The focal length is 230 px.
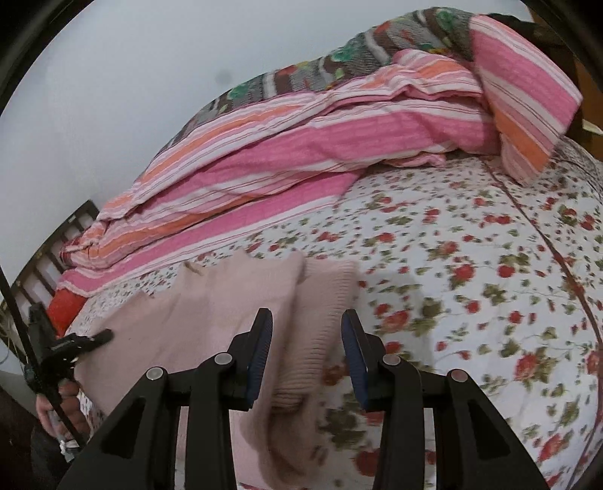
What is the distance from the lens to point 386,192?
13.49 inches

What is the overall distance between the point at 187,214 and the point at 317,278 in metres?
0.401

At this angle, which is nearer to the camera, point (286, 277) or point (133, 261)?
point (286, 277)

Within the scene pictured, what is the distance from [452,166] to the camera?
335 mm

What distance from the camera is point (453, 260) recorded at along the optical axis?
0.189 meters

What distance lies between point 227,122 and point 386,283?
44.5cm

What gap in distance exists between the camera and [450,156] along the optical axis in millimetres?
360

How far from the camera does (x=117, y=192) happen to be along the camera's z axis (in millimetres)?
826

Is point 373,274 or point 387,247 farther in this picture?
point 387,247

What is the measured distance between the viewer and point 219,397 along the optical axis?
59 millimetres

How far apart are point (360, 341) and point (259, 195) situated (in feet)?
1.324

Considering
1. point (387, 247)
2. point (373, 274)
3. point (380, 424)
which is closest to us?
point (380, 424)

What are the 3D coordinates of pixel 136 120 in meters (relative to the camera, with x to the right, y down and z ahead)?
(-0.646, -0.519, 0.594)

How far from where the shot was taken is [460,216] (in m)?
0.233

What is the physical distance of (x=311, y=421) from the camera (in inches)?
4.95

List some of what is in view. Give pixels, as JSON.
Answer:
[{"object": "patterned blanket", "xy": [339, 57]}, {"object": "dark slatted headboard", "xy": [49, 256]}, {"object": "sweater", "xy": [211, 309]}]

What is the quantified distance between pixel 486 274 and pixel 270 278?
0.683 feet

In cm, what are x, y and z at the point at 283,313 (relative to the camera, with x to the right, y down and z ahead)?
(-1.8, 4.6, 18.5)
